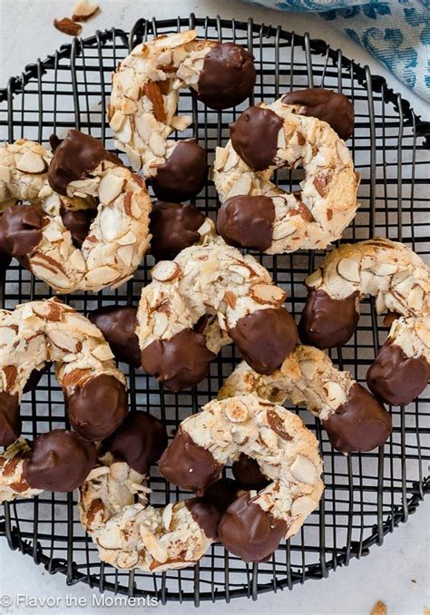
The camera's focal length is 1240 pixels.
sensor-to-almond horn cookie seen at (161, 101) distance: 594 millimeters
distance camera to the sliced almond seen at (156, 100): 591 millimeters
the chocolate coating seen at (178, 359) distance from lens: 563 millimeters
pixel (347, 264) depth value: 587 millimeters
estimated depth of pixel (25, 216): 574 millimeters
